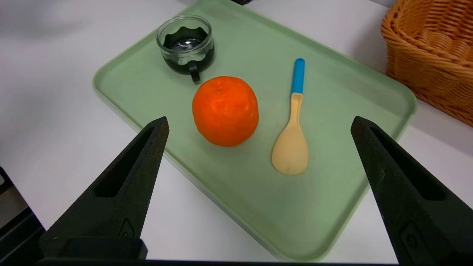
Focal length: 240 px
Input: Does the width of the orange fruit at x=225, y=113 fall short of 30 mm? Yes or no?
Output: No
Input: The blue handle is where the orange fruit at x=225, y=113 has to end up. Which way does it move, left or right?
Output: right
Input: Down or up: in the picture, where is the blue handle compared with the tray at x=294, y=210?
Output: up
